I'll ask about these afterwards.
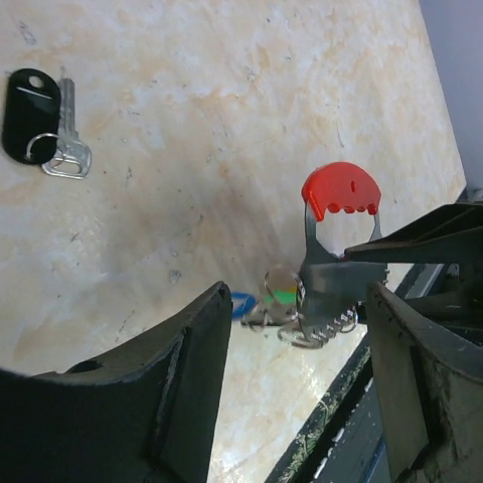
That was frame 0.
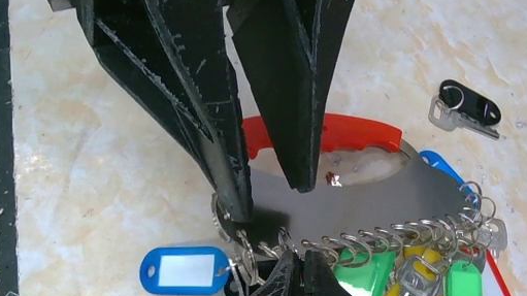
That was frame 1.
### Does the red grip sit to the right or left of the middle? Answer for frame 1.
right

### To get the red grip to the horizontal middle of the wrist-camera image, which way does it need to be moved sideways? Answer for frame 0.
left

